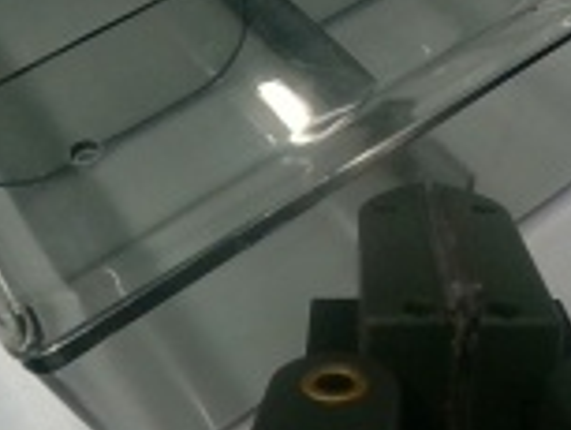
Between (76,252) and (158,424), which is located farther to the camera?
(76,252)

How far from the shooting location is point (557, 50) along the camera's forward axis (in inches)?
3.96

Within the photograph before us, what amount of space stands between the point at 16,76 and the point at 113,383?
9.4 centimetres

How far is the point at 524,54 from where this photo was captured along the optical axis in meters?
0.099

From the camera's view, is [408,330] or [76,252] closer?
[408,330]

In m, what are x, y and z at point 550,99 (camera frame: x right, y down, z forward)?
(0.037, -0.016, 0.109)

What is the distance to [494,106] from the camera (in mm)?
102

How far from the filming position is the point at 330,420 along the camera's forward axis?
0.224ft

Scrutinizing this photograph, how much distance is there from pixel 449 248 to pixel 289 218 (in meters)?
0.018

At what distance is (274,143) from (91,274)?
40 mm

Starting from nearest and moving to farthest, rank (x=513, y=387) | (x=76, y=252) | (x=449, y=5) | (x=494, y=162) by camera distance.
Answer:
(x=513, y=387) → (x=494, y=162) → (x=76, y=252) → (x=449, y=5)

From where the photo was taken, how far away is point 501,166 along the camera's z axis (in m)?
0.115

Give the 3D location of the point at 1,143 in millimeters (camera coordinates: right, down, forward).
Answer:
(-53, -13, 157)

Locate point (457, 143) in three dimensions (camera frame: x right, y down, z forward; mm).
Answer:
(21, -8, 96)

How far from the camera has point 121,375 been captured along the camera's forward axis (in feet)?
0.306

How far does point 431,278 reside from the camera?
8.2 cm

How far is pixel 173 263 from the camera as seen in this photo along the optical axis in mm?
88

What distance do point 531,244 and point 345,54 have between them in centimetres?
5.5

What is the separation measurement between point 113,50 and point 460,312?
0.115 m

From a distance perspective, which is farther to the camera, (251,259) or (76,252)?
(76,252)

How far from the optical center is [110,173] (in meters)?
0.152

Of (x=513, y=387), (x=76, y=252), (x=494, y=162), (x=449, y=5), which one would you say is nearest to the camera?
(x=513, y=387)
